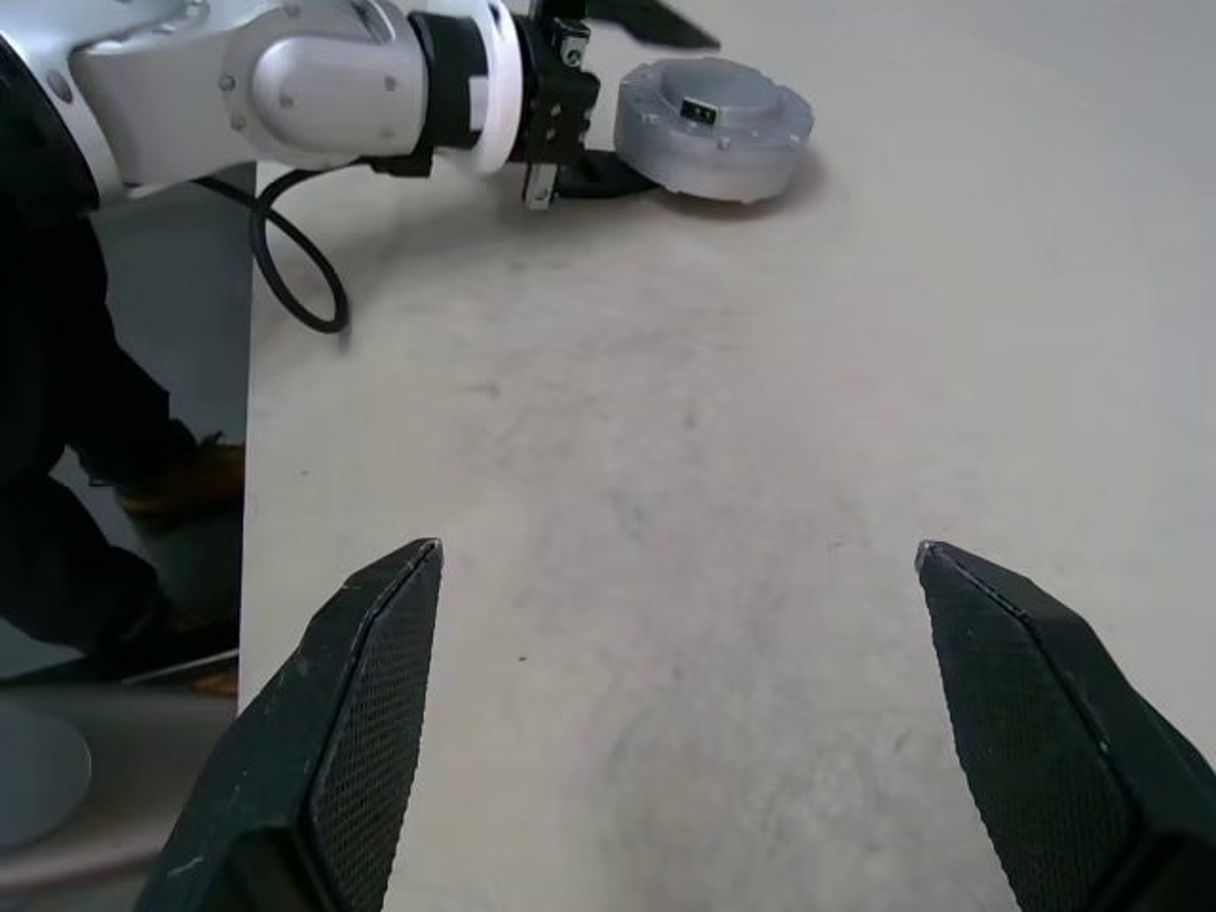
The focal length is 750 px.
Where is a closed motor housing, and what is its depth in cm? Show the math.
Pixel: (715, 132)
Endpoints: (616, 112), (805, 144)
Apparent span = √((805 − 616)² + (144 − 112)²) = 192 px
True span ≈ 8.4 cm
Depth = focal length × true span / apparent span = 750 × 8.4 / 192 = 32.8 cm
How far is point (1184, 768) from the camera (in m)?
0.064
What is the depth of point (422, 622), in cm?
9.4
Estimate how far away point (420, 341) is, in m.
0.291
